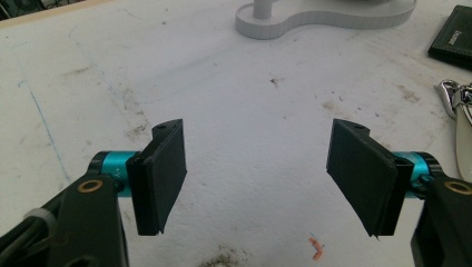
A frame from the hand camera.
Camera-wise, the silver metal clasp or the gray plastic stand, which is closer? silver metal clasp
